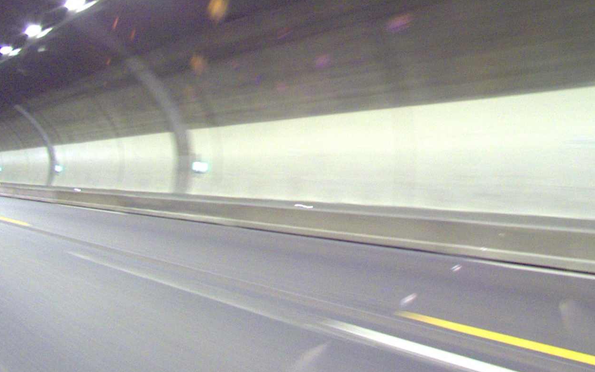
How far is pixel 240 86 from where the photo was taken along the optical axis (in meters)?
18.5

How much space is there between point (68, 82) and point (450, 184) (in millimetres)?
22879

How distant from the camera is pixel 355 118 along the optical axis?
15.3 metres

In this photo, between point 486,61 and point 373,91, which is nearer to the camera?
point 486,61

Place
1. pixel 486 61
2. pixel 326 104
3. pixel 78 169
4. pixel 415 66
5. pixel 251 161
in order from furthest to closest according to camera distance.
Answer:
pixel 78 169
pixel 251 161
pixel 326 104
pixel 415 66
pixel 486 61

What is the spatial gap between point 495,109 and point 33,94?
99.4 feet

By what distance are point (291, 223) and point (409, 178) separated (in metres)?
5.43

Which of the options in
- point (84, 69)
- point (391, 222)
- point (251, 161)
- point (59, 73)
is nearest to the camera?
point (391, 222)

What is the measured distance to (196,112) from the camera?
21601 millimetres

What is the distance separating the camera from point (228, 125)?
66.6 ft

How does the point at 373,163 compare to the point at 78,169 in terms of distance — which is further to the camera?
the point at 78,169

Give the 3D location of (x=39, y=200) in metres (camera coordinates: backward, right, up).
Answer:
(-20.69, -10.74, -0.57)

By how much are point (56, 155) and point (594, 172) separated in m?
36.5

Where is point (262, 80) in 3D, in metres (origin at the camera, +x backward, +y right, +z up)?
(-17.48, -1.26, 3.80)

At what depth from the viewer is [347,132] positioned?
15713 mm

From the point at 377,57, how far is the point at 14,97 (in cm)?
3090

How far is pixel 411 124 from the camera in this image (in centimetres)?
1387

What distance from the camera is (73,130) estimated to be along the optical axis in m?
32.9

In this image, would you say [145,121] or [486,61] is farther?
[145,121]

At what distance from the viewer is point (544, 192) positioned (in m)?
11.1

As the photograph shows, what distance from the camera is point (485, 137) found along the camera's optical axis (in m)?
12.3

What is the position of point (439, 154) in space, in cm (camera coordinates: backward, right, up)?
(-1332, 409, 89)

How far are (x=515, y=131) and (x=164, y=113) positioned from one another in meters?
17.0
